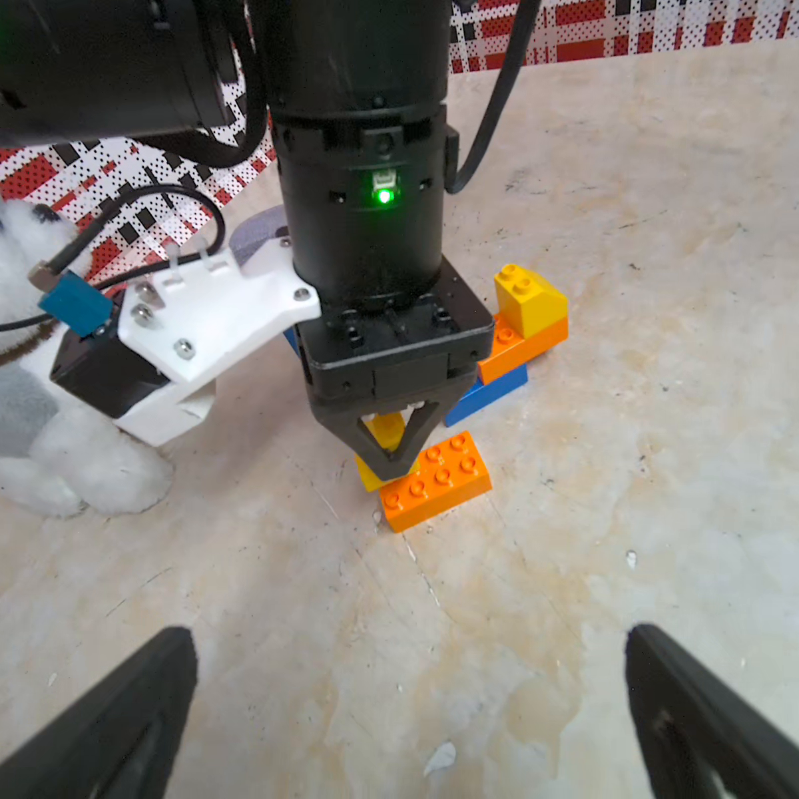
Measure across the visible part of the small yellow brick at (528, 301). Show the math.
True span ≈ 4.4 cm
Endpoints: (498, 274), (552, 324)
Span in the image = √((552 − 498)² + (324 − 274)²) = 74 px
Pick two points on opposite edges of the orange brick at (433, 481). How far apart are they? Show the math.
True span ≈ 6.2 cm
Endpoints: (382, 506), (481, 459)
Span in the image = √((481 − 382)² + (506 − 459)²) = 110 px
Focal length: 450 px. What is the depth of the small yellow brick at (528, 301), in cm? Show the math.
Distance from the camera = focal length × true span / span in the image = 450 × 4.4 / 74 = 26.8 cm
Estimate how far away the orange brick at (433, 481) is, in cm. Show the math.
Distance from the camera = focal length × true span / span in the image = 450 × 6.2 / 110 = 25.4 cm
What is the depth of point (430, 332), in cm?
15.7
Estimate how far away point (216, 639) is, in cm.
26.2
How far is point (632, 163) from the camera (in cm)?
42.0
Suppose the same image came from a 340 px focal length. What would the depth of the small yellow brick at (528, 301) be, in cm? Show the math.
Distance from the camera = focal length × true span / span in the image = 340 × 4.4 / 74 = 20.2 cm
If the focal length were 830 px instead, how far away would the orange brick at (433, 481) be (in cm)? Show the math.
Distance from the camera = focal length × true span / span in the image = 830 × 6.2 / 110 = 46.8 cm
